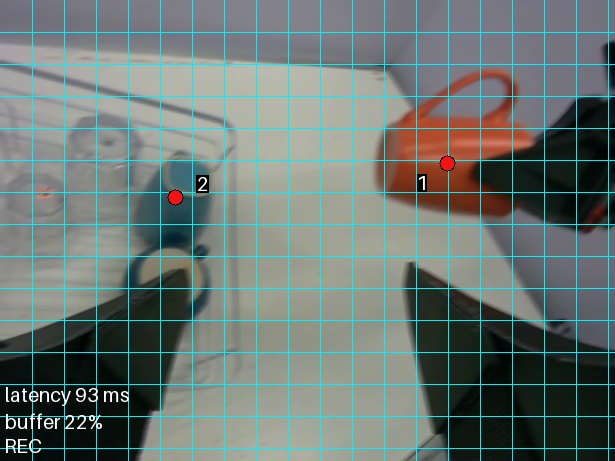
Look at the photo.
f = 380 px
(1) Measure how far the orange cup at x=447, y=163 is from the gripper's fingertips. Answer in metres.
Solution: 0.189 m.
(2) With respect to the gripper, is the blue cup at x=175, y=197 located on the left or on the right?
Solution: Left.
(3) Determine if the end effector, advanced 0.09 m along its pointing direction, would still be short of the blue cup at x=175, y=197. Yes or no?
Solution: Yes.
